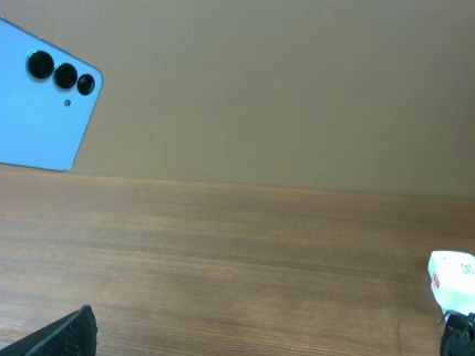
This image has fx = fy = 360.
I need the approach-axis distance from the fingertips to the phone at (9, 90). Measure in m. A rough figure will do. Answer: 0.11
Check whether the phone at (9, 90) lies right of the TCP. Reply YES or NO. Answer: NO
